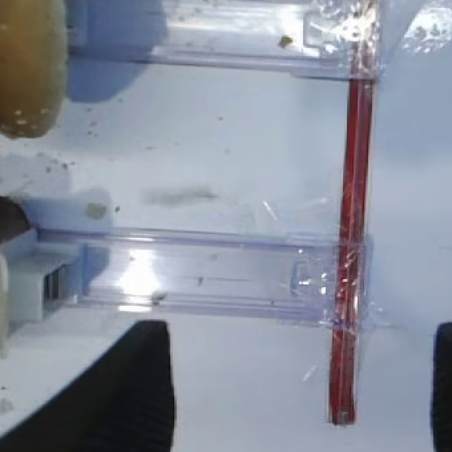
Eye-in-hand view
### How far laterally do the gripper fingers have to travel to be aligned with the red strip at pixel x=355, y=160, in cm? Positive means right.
+2.3

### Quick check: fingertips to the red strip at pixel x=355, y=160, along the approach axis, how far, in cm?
16.5

